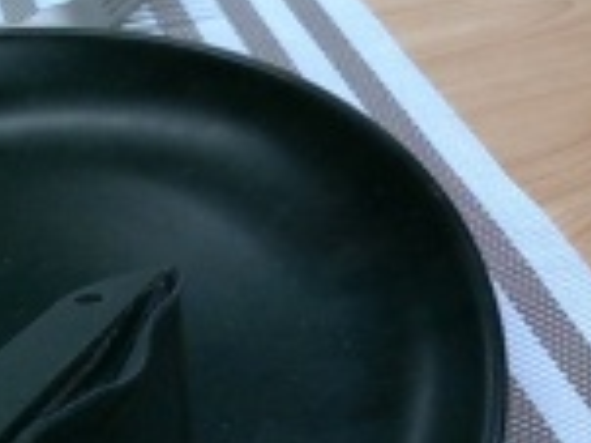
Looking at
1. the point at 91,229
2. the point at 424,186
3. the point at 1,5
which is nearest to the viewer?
the point at 424,186

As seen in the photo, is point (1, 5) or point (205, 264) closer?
point (205, 264)

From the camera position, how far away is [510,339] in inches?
8.07

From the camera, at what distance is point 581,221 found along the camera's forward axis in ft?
0.767

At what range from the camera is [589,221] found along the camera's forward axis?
234 mm

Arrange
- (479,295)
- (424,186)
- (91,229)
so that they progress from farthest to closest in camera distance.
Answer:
(91,229) → (424,186) → (479,295)

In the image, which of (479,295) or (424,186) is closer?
(479,295)

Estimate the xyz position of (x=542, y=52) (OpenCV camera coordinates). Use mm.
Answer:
(88, -60, 295)

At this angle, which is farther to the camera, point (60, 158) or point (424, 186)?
point (60, 158)

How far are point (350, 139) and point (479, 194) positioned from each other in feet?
0.149

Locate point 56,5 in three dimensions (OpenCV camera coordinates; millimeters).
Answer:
(-77, -72, 310)

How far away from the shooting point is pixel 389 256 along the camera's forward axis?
0.203 meters

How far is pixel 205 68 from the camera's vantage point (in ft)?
0.799

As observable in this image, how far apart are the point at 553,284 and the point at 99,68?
13.6 centimetres

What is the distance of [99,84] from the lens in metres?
0.248

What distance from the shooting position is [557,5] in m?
0.318

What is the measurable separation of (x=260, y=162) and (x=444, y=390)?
0.285ft

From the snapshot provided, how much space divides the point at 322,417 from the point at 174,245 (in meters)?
0.065

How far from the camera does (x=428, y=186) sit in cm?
20.5

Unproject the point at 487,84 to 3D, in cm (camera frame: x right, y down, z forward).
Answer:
(6.5, -4.6, 28.1)

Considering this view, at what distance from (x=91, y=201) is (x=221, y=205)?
33 millimetres

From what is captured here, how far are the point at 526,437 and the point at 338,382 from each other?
0.044 metres

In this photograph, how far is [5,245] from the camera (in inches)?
8.79
